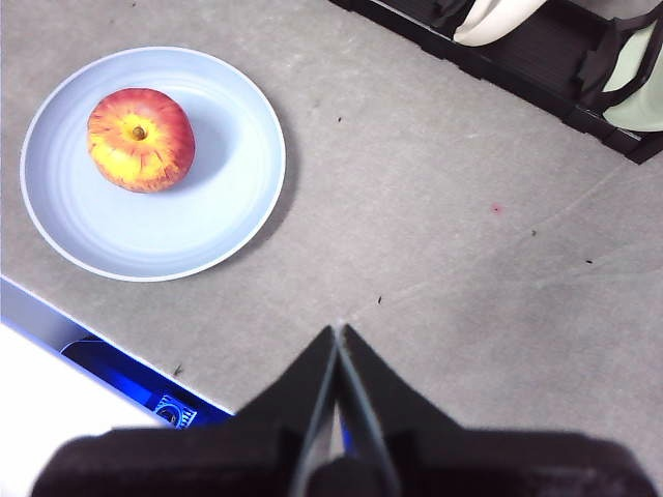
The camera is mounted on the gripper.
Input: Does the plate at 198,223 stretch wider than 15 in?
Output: no
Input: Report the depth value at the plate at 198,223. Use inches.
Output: Roughly 14.5 in from the viewpoint.
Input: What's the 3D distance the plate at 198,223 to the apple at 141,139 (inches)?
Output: I get 3.2 in.
